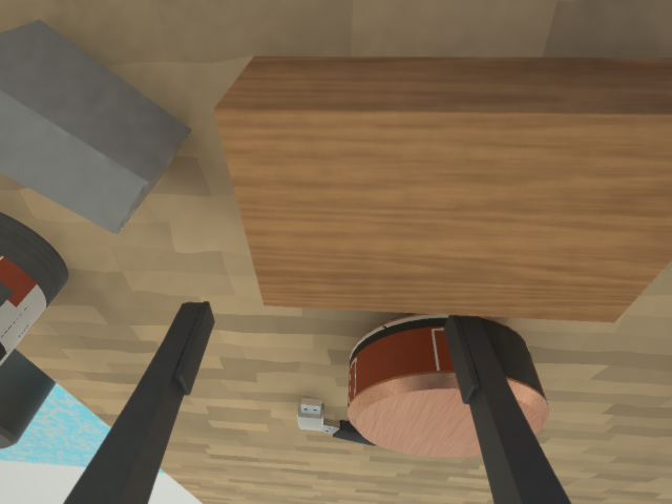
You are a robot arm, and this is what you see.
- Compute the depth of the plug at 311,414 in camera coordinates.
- 225 mm.
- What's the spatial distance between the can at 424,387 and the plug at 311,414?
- 117 mm.
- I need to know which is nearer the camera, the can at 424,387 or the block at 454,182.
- The block.
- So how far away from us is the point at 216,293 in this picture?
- 158 mm.
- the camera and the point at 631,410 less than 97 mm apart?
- Nope.
